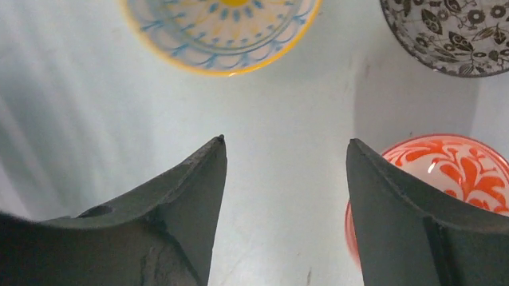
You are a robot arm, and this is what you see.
Is the red-patterned bowl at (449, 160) less than 7 cm away from the gripper tips or not?
Answer:
no
